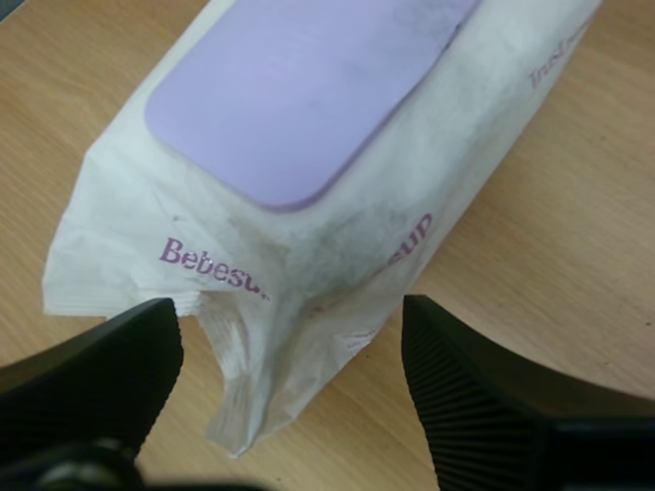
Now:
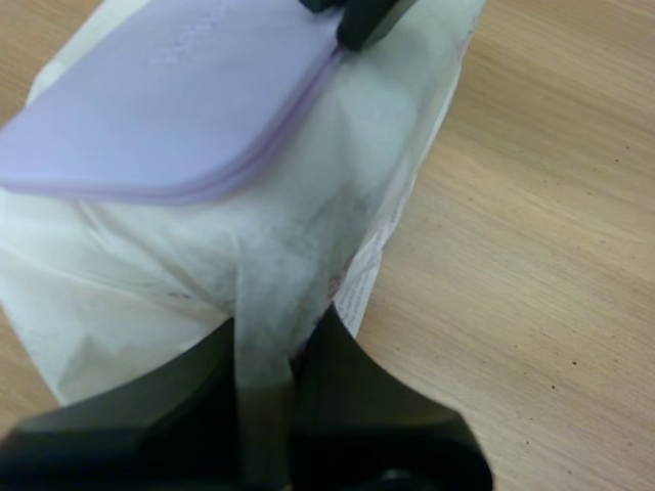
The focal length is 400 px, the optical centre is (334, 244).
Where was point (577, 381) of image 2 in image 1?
out of view
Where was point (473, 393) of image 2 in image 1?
[562, 311]
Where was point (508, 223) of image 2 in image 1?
[641, 168]
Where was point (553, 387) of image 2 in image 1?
[649, 324]
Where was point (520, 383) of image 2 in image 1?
[613, 313]
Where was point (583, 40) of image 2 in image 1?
out of view
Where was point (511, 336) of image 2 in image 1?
[615, 271]
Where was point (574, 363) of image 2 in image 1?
out of view
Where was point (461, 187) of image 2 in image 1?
[595, 129]
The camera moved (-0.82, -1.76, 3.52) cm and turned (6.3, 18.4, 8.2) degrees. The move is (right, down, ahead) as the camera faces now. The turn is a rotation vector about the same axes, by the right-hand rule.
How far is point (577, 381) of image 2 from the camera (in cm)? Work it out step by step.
Match in image 1: out of view, so can't triangulate
Depth by eye ≈ 15.1 cm
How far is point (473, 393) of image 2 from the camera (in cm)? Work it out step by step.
Match in image 1: (562, 311)
Lens distortion: small
Corrected for the turn = (562, 311) rotated by (-6.3, -18.4, -8.2) degrees = (426, 325)
Disparity in y = 325 - 393 = -68 px
Pixels from centre = 325 - 244 = 81 px
Depth = (focal length · move down - pixels from centre · move ahead) / disparity = (400 · (-1.76) - 81 · 3.52) / (-68) = (-704 - 285.12) / (-68) = -989.12 / (-68) = 14.5 cm
